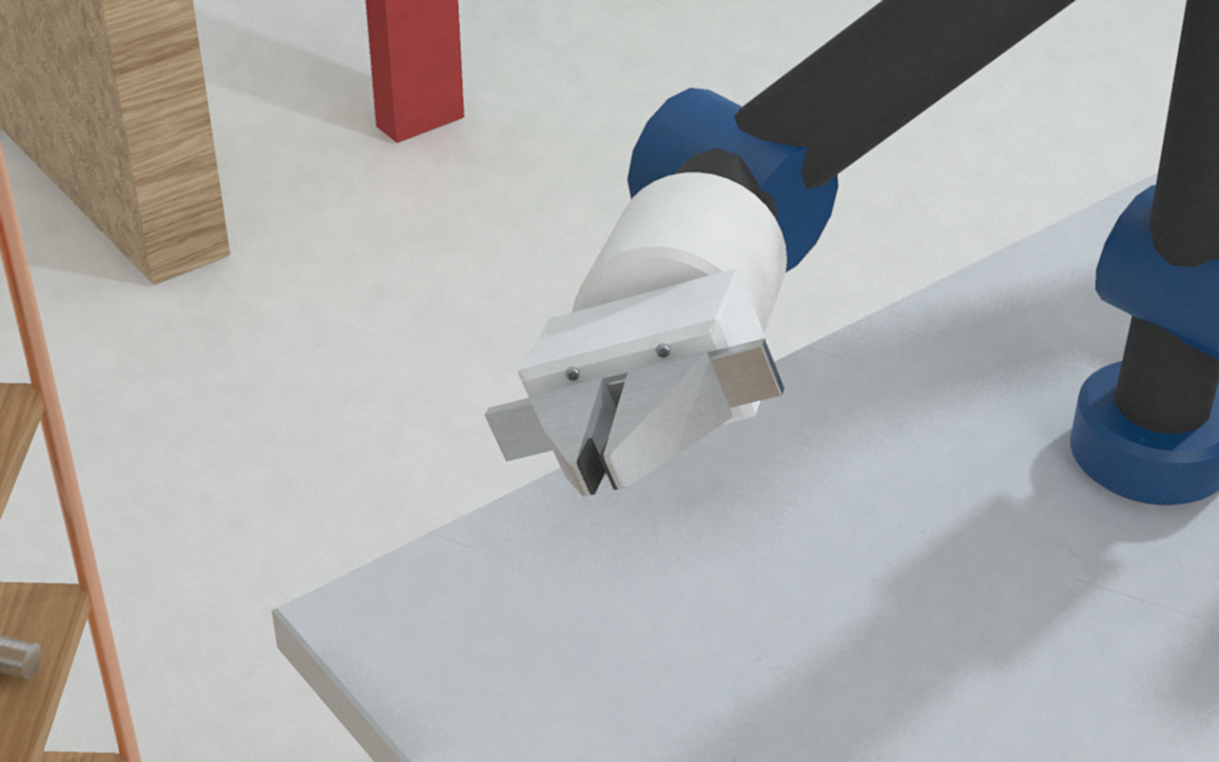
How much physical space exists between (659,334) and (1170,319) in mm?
338

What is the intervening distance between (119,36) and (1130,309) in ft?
5.412

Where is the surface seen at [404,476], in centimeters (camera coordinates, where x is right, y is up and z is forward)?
(-23.5, -11.0, 222.5)

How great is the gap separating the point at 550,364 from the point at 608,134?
2161 millimetres

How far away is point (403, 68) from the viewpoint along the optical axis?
2713 mm

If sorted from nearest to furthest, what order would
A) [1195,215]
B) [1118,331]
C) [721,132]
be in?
[721,132], [1195,215], [1118,331]

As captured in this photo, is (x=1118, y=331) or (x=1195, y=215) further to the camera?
(x=1118, y=331)

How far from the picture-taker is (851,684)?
85.8cm

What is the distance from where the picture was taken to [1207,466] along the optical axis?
3.057ft

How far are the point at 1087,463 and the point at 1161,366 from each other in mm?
68

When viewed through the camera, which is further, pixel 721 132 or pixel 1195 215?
pixel 1195 215

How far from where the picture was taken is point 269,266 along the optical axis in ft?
8.354

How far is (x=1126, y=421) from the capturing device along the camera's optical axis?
944 mm

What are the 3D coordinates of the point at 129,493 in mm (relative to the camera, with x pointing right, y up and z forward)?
(-544, -128, 2201)

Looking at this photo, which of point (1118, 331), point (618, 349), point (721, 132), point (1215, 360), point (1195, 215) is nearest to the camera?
point (618, 349)

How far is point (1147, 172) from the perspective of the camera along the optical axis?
8.944ft

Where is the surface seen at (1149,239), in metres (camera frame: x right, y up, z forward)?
(0.247, 0.065, 0.888)

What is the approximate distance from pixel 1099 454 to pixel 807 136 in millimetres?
260

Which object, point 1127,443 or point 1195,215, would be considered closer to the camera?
point 1195,215

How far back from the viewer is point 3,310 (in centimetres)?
247.0

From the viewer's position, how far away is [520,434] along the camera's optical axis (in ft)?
2.215

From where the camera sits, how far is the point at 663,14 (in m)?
3.081

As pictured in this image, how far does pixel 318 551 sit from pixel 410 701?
51.22 inches
